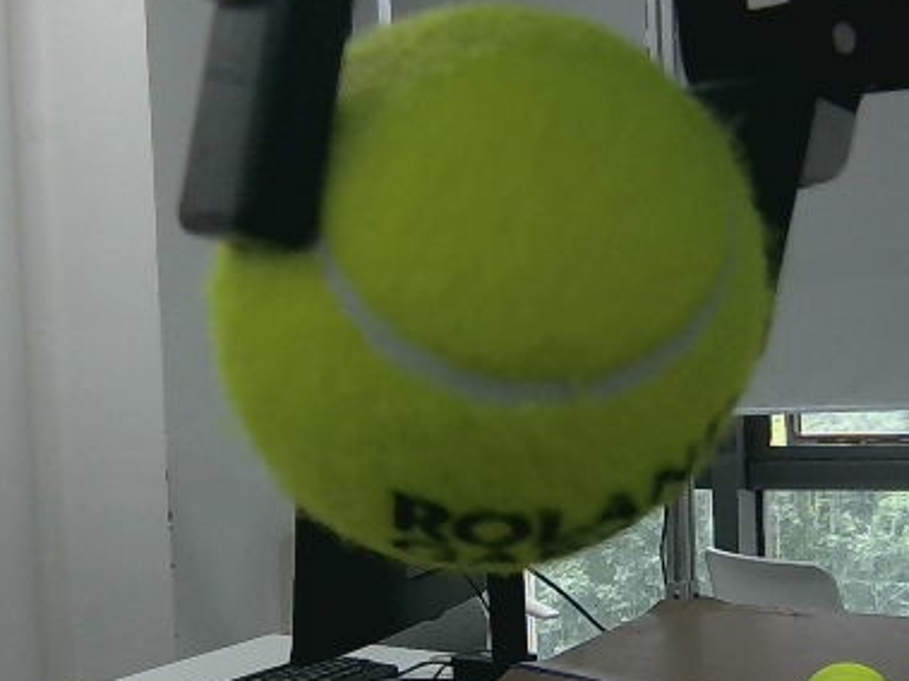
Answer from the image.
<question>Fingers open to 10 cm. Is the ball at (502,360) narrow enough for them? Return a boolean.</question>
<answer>True</answer>
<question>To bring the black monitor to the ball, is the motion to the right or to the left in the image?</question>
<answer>right</answer>
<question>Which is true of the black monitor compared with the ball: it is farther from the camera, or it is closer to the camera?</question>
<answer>farther</answer>
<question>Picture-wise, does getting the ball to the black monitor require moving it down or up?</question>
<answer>down</answer>
